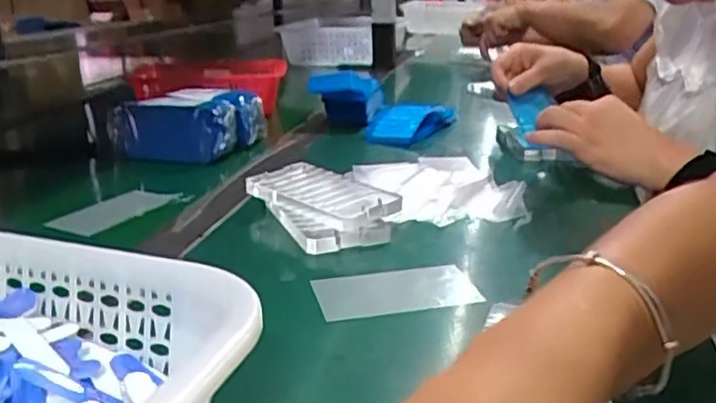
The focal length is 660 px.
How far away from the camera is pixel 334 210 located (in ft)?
1.692

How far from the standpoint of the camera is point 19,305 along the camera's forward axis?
0.292 meters

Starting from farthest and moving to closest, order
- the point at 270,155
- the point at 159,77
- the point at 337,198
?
the point at 159,77, the point at 270,155, the point at 337,198

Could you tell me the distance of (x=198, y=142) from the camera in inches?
28.10

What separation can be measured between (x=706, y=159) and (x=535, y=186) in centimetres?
14.7

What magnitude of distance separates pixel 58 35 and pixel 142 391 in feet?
8.747

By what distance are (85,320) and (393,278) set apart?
21.7 cm

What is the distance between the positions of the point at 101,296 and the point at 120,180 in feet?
1.535

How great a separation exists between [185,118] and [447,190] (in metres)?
0.307

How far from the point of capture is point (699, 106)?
627mm

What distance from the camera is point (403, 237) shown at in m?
0.519

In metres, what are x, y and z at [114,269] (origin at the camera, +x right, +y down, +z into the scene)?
(-0.104, 0.029, 0.280)

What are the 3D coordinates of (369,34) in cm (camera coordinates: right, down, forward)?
(2.3, -34.3, 134.9)

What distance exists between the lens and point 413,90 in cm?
145.9

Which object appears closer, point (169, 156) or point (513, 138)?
point (169, 156)

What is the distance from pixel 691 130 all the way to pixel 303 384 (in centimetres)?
47.3

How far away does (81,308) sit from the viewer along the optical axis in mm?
286

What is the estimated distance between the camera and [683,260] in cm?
27.4

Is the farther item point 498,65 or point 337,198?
point 498,65

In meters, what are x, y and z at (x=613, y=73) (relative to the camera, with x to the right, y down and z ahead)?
(0.357, -0.179, 0.916)

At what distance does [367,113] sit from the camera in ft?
2.839

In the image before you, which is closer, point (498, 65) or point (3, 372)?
point (3, 372)

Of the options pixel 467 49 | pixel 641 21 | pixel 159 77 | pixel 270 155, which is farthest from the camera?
pixel 467 49
